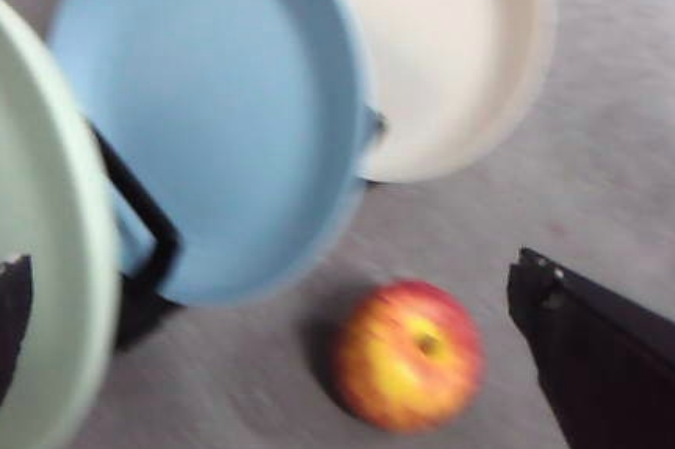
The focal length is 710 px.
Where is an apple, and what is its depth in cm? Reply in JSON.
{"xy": [407, 354], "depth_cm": 34.7}
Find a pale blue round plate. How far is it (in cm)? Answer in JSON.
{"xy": [202, 41], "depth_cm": 37.9}
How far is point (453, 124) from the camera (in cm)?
44.7
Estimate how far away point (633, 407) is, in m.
0.098
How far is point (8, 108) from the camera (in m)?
0.283
